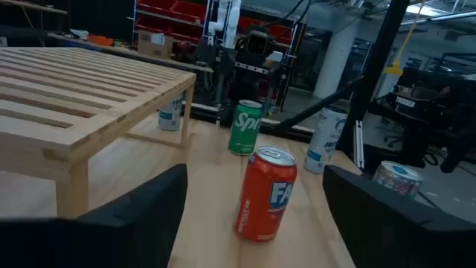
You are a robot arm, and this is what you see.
[request] Which has less clearance from the photo's top edge, the green can at column 247, row 120 or the red can at column 271, row 170?
[reply] The green can
[request] Turn the image a quarter turn anticlockwise: which of the green can at column 247, row 120 or the red can at column 271, row 170 is then nearer the right-hand edge?
[reply] The red can
